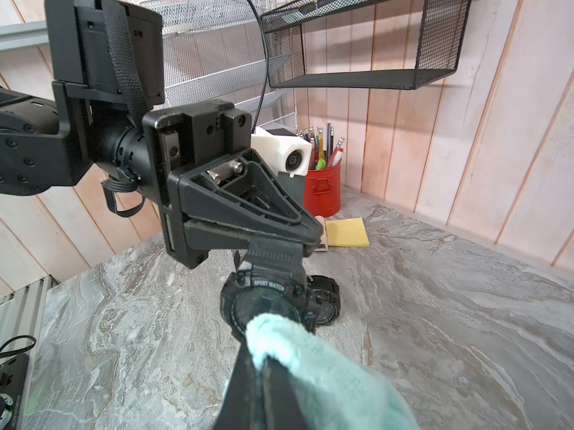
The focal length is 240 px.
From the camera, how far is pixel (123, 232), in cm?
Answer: Approximately 60.6 centimeters.
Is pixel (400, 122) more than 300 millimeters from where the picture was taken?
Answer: Yes.
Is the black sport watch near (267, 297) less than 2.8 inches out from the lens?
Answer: No.
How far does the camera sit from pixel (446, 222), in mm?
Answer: Roughly 537 millimeters.
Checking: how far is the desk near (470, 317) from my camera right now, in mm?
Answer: That's 361 millimeters.
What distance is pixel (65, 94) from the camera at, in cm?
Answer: Roughly 13.8 centimeters.
